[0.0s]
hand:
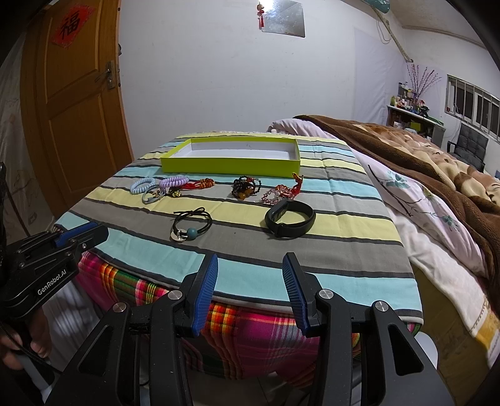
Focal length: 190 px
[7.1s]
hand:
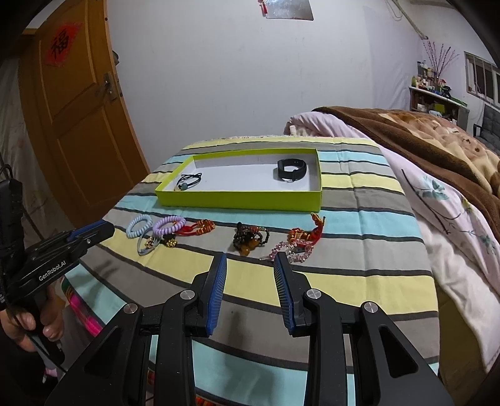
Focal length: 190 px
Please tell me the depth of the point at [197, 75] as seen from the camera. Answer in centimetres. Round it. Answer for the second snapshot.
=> about 105 cm
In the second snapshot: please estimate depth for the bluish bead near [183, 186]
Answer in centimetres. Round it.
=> about 36 cm
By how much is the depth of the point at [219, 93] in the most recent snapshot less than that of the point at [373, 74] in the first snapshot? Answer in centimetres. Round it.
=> 23 cm
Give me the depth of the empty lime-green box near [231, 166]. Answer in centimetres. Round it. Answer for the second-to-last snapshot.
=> about 34 cm
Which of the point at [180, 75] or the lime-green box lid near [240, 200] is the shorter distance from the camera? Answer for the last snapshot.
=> the lime-green box lid near [240, 200]
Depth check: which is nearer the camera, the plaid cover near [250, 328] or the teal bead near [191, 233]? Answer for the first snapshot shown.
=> the plaid cover
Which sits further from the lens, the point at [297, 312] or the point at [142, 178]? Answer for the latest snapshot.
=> the point at [142, 178]
